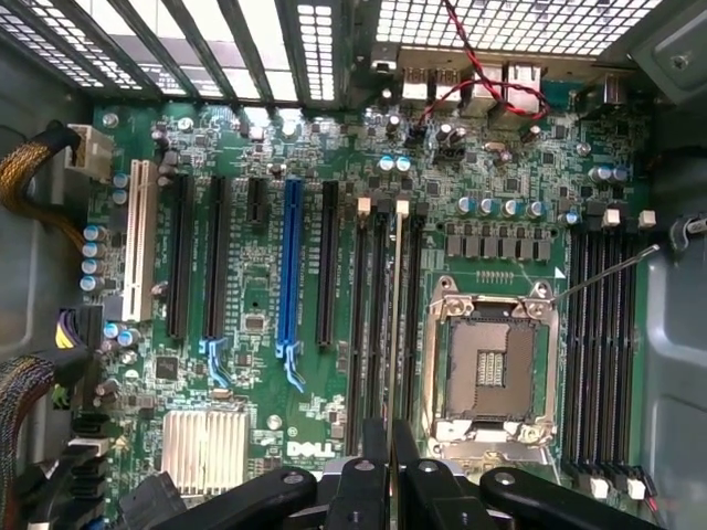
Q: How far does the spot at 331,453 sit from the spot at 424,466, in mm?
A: 156 mm
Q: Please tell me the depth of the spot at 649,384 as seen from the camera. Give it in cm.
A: 24.8 cm
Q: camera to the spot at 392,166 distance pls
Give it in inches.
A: 9.6 in
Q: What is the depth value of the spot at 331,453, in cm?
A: 24.5 cm
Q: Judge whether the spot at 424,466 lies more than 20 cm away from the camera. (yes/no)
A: no
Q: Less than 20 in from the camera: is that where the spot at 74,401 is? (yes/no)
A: yes
